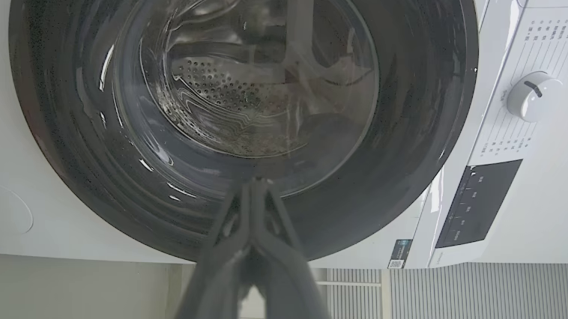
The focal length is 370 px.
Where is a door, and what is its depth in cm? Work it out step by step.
Pixel: (65, 58)
Endpoints: (15, 84), (473, 84)
Size in pixels = 473 − 15 = 458 px
Real size ≈ 49.2 cm
Distance = focal length × real size / size in pixels = 370 × 49.2 / 458 = 39.7 cm
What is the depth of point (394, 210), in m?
0.45
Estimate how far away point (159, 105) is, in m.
0.50
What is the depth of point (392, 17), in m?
0.36
